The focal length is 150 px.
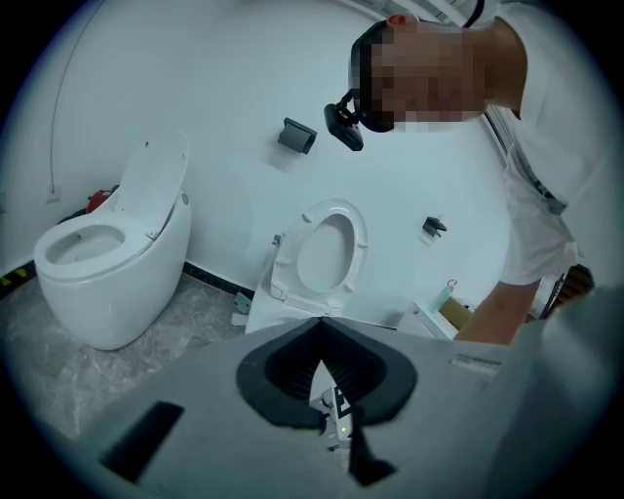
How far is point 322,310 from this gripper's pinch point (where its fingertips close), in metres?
0.49

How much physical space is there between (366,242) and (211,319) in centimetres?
90.4

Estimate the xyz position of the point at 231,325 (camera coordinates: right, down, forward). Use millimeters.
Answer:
(-477, 446, 714)

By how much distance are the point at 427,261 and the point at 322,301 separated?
107.7 cm

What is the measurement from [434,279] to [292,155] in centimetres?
156.1

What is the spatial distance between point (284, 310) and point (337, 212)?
0.42 m

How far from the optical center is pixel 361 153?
77.8 cm

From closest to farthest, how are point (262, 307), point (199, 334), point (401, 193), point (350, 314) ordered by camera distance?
point (262, 307) < point (199, 334) < point (401, 193) < point (350, 314)

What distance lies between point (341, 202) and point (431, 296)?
1428 millimetres

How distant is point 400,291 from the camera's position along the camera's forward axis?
113.4cm

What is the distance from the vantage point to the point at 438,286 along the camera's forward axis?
1.20 m

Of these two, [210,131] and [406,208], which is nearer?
[210,131]

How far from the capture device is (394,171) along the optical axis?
83.1cm

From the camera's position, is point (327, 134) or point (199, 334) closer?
point (199, 334)

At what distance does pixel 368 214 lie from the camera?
90.2cm

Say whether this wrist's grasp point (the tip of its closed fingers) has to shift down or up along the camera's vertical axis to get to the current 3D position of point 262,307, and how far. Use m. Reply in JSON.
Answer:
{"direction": "down", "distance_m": 0.149}

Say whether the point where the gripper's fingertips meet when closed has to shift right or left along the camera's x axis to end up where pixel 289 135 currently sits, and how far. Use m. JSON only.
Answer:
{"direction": "left", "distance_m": 0.141}

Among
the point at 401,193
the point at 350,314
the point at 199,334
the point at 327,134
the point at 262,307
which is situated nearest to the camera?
the point at 262,307

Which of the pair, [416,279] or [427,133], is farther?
[416,279]

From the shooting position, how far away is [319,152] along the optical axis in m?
0.75

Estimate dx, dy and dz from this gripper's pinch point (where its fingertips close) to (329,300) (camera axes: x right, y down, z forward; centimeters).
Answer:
(4.8, 16.9, 47.4)

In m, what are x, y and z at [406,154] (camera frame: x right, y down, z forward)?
(0.607, -0.621, 0.799)

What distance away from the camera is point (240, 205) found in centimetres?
78.2

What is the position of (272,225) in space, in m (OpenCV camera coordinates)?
(-0.251, -0.125, 0.838)

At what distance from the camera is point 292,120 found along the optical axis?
614mm

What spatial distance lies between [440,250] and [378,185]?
858 mm

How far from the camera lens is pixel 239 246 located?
2.767ft
